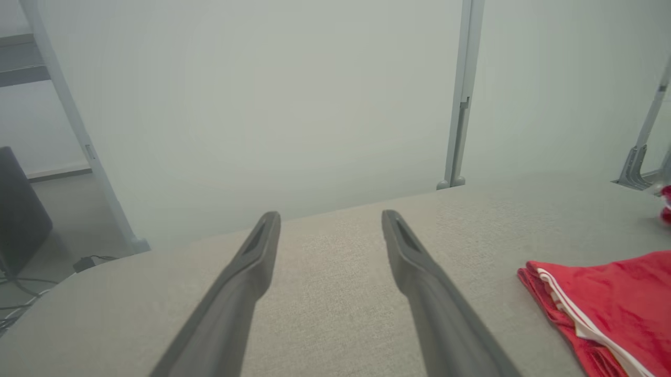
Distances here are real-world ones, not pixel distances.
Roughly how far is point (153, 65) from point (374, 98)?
0.530 metres

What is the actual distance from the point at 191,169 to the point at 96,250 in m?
0.961

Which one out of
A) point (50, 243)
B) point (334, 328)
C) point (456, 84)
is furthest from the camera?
point (50, 243)

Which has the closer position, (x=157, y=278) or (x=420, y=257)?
(x=420, y=257)

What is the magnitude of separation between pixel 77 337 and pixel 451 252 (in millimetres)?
442

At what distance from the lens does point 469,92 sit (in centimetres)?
76.2

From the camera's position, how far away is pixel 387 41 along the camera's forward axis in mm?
647

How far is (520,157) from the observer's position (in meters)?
0.923

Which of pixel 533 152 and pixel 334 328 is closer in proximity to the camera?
pixel 334 328

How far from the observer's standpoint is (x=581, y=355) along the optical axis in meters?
0.197

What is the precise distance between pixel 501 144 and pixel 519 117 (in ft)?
0.336

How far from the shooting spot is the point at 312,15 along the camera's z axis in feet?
1.913

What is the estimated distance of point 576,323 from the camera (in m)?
0.216

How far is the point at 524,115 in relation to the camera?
84.9cm

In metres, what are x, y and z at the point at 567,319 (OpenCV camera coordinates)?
(0.213, 0.109, 0.225)

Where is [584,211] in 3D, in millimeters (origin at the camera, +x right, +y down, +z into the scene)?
(404, 17, 402)

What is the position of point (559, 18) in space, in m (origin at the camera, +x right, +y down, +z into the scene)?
(0.681, -0.559, 0.735)

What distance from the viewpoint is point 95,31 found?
0.492 metres

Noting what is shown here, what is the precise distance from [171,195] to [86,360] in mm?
505

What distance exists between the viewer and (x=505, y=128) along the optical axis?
2.795 feet

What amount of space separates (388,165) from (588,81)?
80.0 centimetres

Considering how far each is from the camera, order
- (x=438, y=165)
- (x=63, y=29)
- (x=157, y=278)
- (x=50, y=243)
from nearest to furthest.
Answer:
(x=157, y=278) → (x=63, y=29) → (x=438, y=165) → (x=50, y=243)
